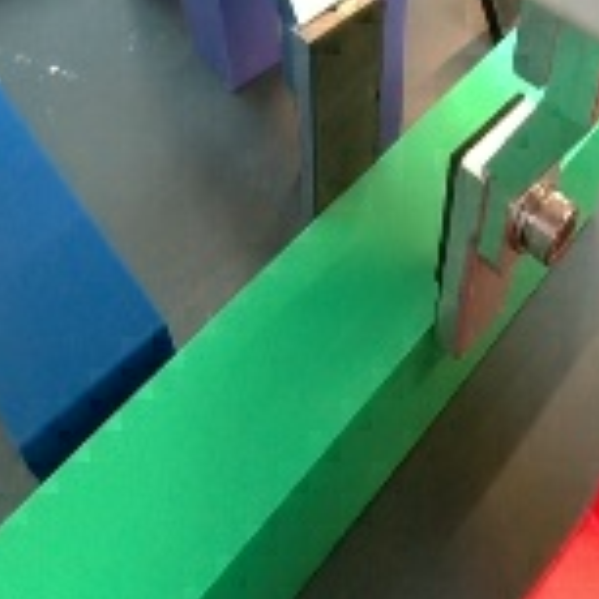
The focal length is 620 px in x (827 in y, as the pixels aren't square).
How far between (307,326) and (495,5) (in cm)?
14.9

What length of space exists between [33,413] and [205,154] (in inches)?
4.39

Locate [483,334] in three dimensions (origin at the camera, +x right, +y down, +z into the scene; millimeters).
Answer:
(50, 7, 164)

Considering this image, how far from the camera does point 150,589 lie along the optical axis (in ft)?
0.39

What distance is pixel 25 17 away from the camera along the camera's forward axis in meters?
0.28

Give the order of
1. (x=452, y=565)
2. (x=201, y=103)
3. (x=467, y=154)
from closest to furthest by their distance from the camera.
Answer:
(x=467, y=154) → (x=452, y=565) → (x=201, y=103)

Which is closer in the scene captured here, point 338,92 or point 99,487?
point 99,487

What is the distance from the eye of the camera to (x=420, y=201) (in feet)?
0.53

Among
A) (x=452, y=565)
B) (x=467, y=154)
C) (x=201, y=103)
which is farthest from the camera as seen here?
(x=201, y=103)

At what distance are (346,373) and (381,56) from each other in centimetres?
6.9

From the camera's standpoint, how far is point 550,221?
11.2cm

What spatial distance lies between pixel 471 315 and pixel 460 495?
40 mm

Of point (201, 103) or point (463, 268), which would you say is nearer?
point (463, 268)

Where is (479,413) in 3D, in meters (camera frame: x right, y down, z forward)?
(0.050, 0.024, 0.165)

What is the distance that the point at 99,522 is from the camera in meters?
0.13

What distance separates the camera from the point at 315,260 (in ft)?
0.51

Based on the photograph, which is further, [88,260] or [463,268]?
[88,260]

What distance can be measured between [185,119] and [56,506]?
137mm

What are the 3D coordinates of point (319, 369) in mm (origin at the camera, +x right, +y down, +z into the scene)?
(5, 12, 138)

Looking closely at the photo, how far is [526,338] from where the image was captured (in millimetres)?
175

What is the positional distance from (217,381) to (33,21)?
0.642 feet

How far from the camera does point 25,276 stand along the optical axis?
6.06 inches

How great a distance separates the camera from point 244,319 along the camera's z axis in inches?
5.87
